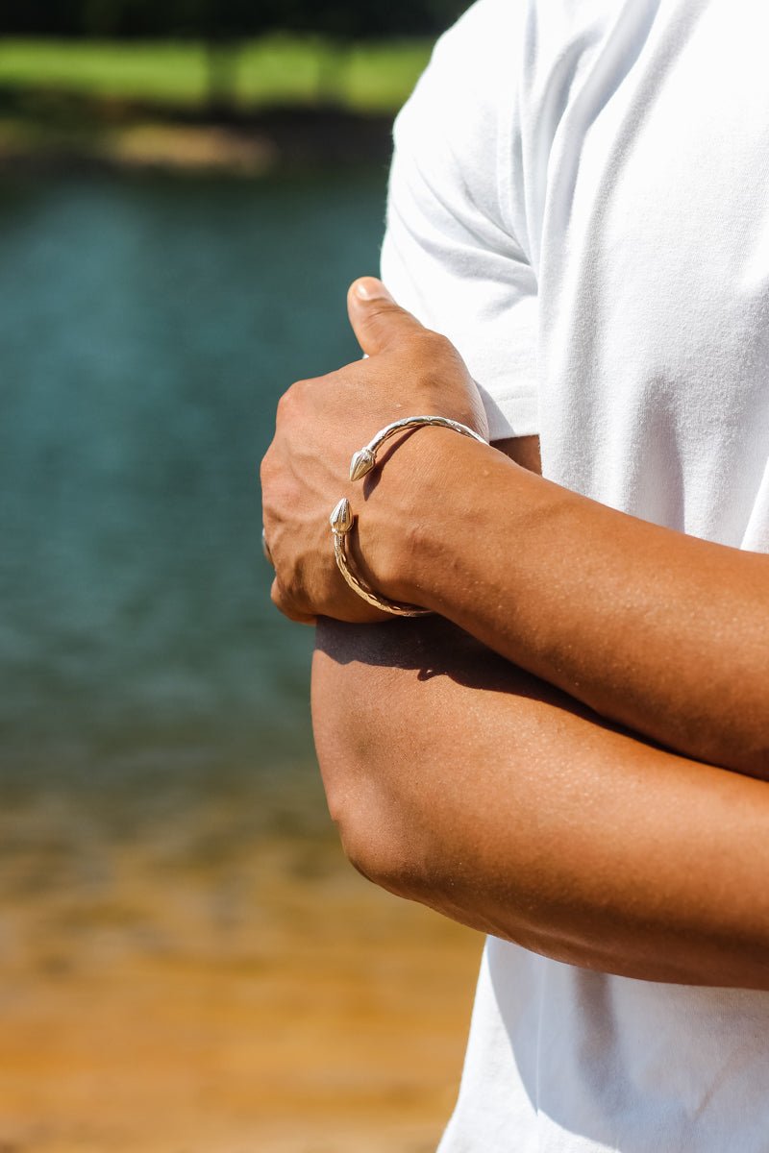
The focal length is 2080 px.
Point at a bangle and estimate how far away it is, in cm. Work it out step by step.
Position in the image: (347, 515)
Edges: (357, 592), (407, 416)
Size in pixels = sqrt((407 - 357)**2 + (592 - 416)**2) = 183 px
Actual size ~ 6.2 cm
Distance from the camera = focal length * actual size / size in pixels = 2080 * 6.2 / 183 = 70.5 cm
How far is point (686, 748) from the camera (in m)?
0.652
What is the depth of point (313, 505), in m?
0.737
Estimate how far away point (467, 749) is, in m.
0.687
